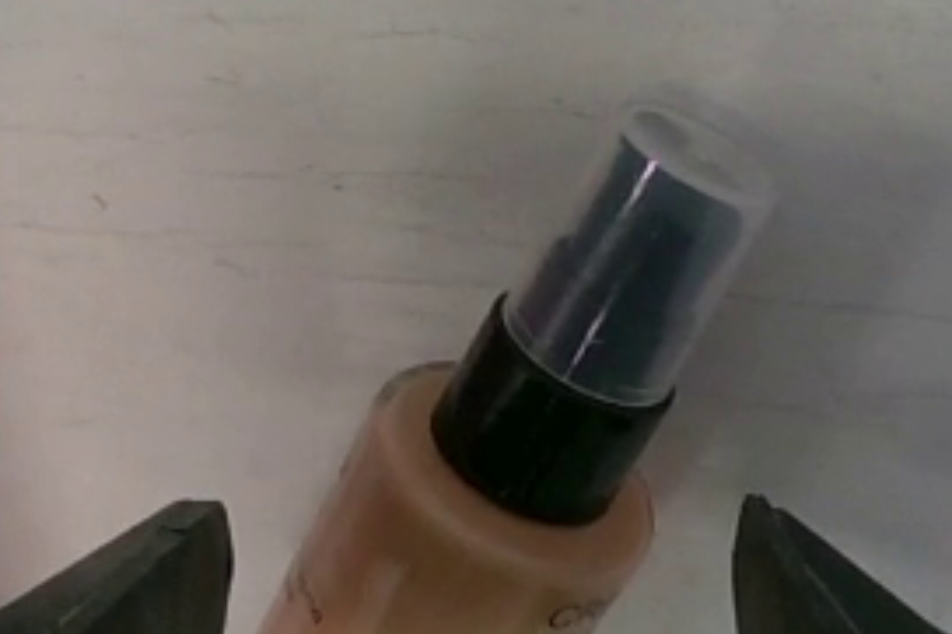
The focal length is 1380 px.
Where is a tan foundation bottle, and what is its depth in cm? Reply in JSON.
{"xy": [477, 541], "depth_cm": 14.7}
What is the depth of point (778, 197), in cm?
15.3
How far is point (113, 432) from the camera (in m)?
0.21
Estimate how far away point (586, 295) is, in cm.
14.0
